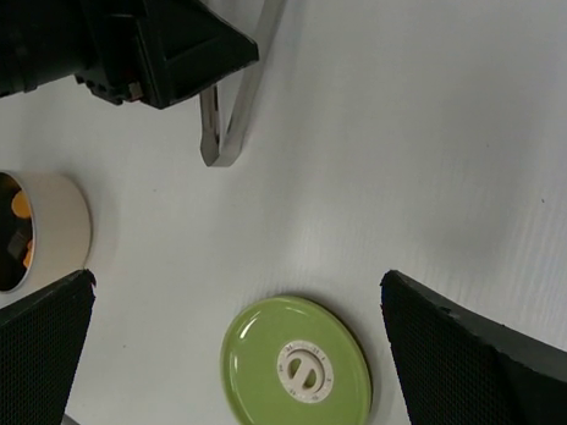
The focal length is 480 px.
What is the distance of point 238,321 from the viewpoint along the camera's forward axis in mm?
352

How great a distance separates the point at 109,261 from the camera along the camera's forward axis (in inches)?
17.38

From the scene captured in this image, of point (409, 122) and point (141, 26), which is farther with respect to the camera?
point (409, 122)

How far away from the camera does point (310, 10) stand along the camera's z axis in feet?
1.091

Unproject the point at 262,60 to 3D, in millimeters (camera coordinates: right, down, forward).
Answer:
(-16, -112, 353)

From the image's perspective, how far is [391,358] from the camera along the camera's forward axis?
310 mm

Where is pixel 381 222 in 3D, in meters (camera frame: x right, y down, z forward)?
(0.062, 0.007, 0.312)

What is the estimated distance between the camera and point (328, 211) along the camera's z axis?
330 millimetres

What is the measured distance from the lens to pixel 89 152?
452 mm

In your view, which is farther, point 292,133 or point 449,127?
point 292,133

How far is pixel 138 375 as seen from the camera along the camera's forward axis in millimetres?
425

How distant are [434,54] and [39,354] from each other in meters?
0.269

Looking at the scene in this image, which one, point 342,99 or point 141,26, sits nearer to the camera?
point 141,26

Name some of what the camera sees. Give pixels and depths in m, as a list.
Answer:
- food (17, 208): 0.455 m
- pale wall (61, 226): 0.415 m

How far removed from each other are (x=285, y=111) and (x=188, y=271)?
153 millimetres

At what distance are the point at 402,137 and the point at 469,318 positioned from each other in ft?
0.701

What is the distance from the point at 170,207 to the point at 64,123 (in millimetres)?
168

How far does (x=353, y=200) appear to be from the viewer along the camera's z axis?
12.62 inches
